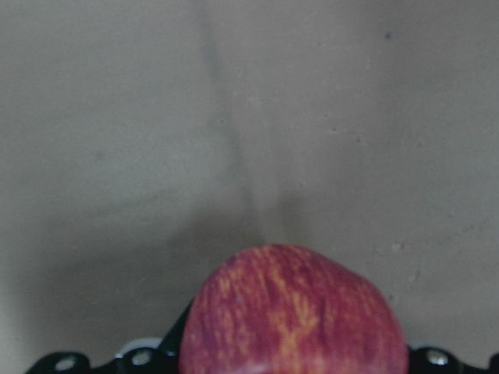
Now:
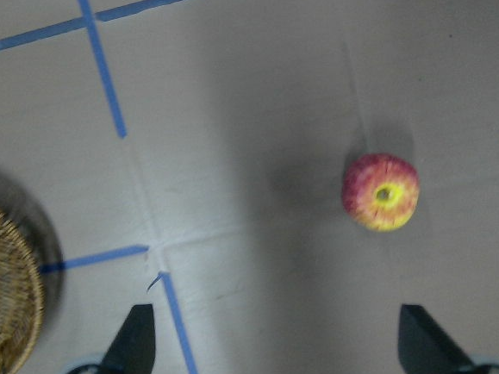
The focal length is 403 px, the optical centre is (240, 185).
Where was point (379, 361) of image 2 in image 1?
out of view
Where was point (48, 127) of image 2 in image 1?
out of view
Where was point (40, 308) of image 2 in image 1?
out of view
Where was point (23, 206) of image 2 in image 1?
out of view
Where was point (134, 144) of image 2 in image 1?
out of view
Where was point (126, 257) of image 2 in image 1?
out of view
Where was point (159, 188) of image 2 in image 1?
out of view
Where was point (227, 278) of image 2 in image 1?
out of view
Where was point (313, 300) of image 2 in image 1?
out of view
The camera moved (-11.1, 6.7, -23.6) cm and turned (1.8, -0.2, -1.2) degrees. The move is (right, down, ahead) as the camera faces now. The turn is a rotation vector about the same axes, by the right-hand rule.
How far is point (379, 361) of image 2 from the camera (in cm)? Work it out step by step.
Same point in image 1: out of view, so can't triangulate
Estimated depth ≈ 43.8 cm
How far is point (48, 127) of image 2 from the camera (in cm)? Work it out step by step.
Same point in image 1: out of view, so can't triangulate
Estimated depth ≈ 40.9 cm
